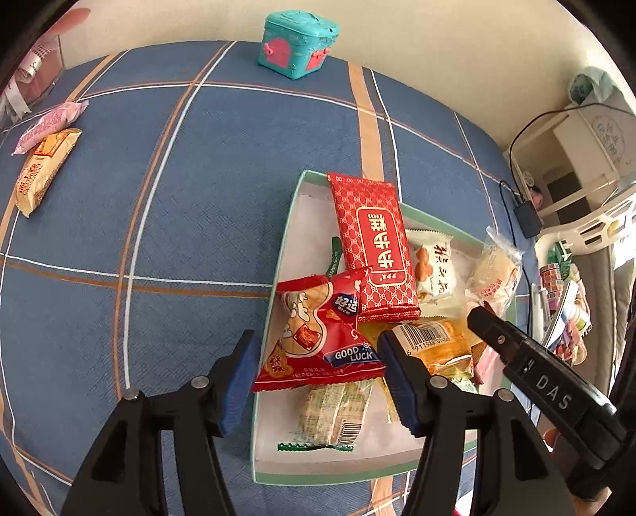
Q: Camera-to-green-rimmed white tray at (274, 306) range in cm?
A: 15.6
Q: How far would I have to move to get from the green-rimmed white tray at (274, 306) to the orange packet at (437, 345) in a straight line in cm?
A: 11.5
Q: Kindly provide the distance between the surface at (385, 86) and the surface at (203, 131). Use cm.
A: 30.1
Q: Which is at less depth: the orange packet at (437, 345) or the surface at (495, 225)?
A: orange packet at (437, 345)
Q: whether the surface at (385, 86) is farther from the viewer than the surface at (419, 351)
(yes/no)
A: yes
Q: Would you say the surface at (237, 165) or the surface at (395, 295) is farther from the camera?
A: surface at (237, 165)
Q: I'm trying to figure out if the surface at (138, 348) or the surface at (203, 131) is closer to the camera. Which?
A: surface at (138, 348)
